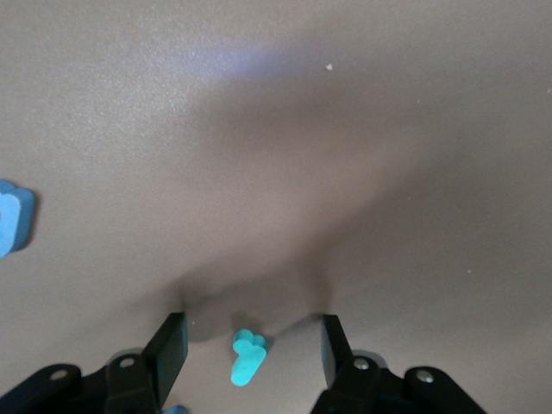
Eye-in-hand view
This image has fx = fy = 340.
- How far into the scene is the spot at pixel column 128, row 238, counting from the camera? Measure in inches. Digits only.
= 5.7
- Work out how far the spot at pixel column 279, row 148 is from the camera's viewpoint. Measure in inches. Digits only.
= 5.2
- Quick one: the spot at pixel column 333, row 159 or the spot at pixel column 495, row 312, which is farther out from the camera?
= spot at pixel column 495, row 312
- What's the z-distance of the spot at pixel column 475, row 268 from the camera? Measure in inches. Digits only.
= 5.9
